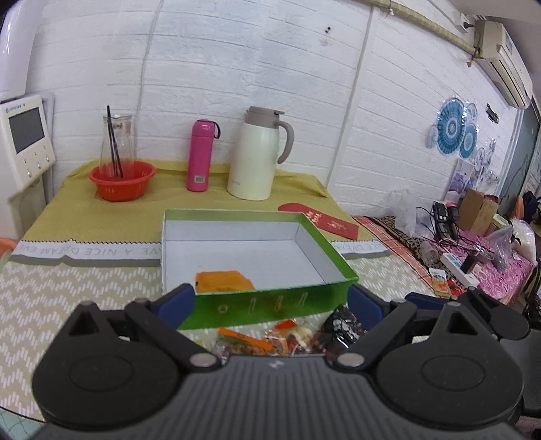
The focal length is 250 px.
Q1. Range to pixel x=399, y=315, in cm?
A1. 8.3 centimeters

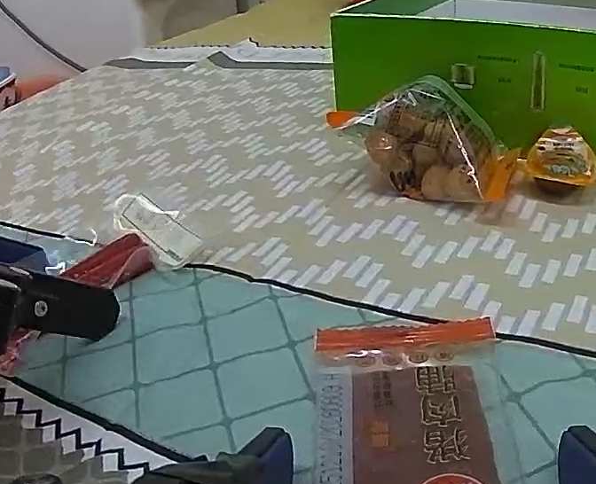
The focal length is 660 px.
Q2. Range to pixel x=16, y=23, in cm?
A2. 91.6 centimeters

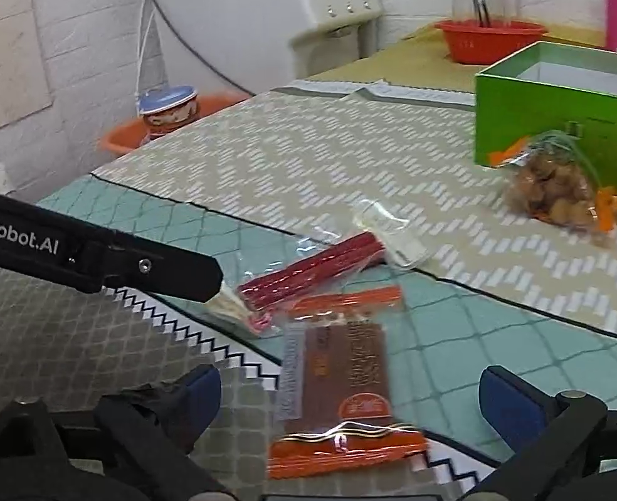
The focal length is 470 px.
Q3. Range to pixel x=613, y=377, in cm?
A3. 15.2 centimeters

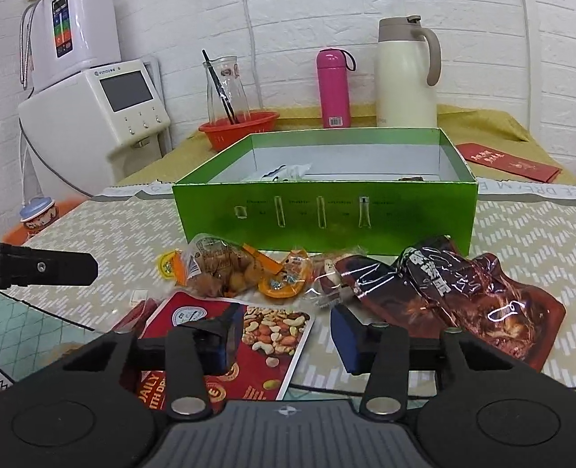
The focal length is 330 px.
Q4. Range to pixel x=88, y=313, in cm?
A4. 25.6 centimeters

